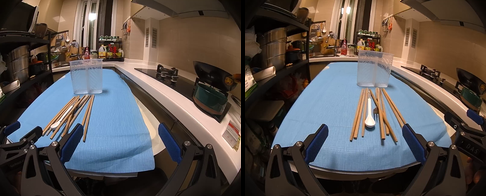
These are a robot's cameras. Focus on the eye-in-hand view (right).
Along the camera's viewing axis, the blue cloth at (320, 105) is 0.25 metres out.
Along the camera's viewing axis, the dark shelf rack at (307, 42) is 0.73 metres out.
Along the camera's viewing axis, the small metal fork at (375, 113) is 0.25 metres out.
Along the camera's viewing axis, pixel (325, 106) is 0.25 metres out.
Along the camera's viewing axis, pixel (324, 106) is 0.25 metres out.
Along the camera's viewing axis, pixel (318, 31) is 1.10 metres out.
